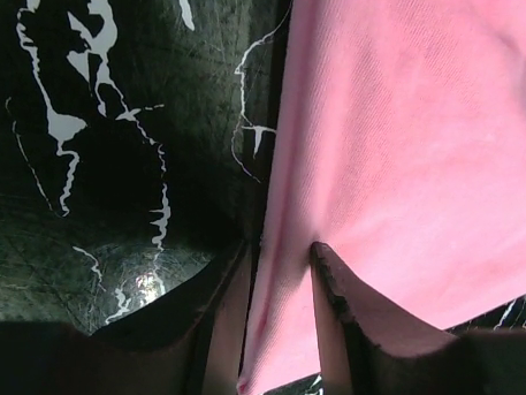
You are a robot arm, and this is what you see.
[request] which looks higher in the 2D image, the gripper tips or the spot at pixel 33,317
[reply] the gripper tips
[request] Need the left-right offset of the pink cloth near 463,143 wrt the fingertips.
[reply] 68 millimetres right
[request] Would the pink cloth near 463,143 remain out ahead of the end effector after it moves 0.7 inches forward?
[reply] yep
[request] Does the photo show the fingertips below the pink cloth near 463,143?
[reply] yep
